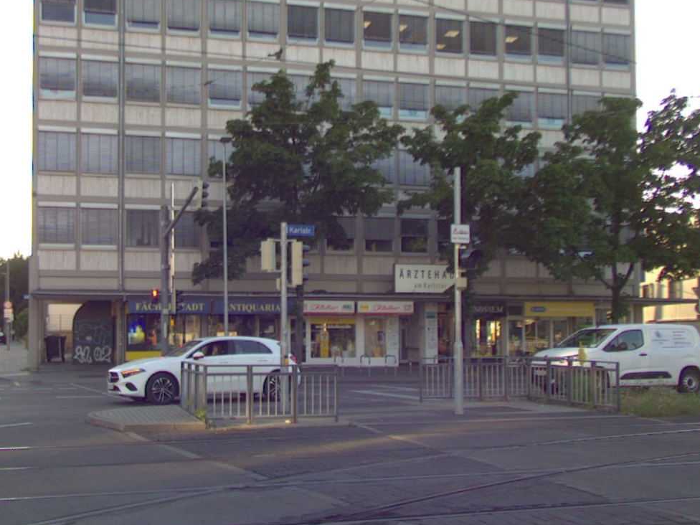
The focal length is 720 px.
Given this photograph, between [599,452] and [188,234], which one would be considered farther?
[188,234]

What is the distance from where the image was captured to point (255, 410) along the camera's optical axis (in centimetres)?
1367

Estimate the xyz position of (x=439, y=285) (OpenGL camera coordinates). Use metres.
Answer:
(3.71, -1.01, -32.50)

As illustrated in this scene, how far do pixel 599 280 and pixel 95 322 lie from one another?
2138 centimetres

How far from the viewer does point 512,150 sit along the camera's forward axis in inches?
1118

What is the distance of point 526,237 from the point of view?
30.4 m

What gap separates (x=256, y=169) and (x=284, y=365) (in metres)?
14.2

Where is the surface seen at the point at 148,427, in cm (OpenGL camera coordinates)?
(-300, -238, -1025)

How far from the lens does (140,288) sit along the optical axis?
29.3 meters

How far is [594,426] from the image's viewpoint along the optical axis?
42.6 ft

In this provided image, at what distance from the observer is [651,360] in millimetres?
19646

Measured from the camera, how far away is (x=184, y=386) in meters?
12.6

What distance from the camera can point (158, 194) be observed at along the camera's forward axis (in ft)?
98.0

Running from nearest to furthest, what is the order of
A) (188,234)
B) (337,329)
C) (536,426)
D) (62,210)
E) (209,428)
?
1. (209,428)
2. (536,426)
3. (62,210)
4. (188,234)
5. (337,329)

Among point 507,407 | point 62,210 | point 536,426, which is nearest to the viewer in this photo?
point 536,426

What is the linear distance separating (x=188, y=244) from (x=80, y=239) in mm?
4572

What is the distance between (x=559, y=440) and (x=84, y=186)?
2317 centimetres

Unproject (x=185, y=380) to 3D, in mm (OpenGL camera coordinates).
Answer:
(-2976, -2081, -12616)

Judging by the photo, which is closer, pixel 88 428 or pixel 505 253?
pixel 88 428

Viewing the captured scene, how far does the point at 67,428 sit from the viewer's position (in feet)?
34.5

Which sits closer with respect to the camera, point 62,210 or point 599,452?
point 599,452

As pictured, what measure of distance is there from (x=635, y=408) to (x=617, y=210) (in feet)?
57.4

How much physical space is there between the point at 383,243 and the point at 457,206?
728cm
